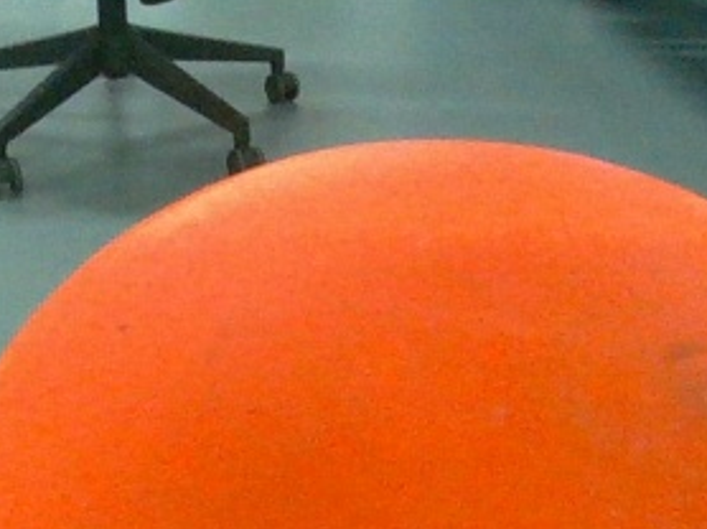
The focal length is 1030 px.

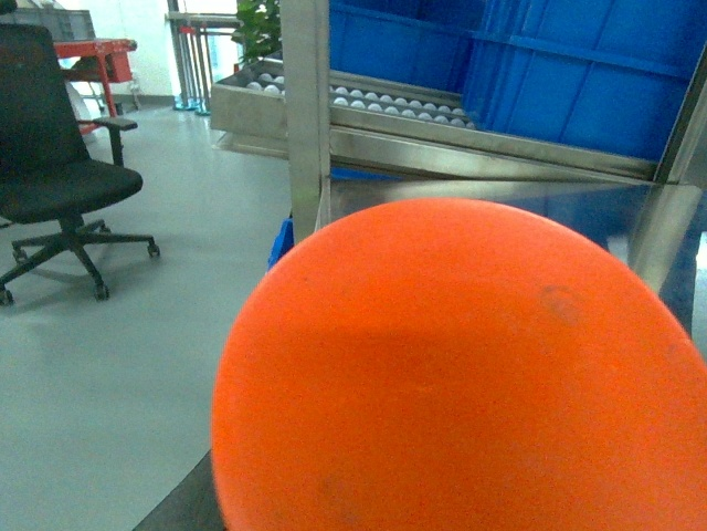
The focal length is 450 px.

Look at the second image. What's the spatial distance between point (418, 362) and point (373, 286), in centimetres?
1.4
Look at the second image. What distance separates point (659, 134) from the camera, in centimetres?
78.5
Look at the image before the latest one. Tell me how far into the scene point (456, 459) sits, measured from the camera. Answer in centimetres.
7.7
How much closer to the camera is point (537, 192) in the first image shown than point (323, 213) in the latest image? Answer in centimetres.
49.8
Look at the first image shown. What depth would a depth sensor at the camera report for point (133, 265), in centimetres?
9.4
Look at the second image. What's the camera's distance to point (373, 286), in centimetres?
7.1
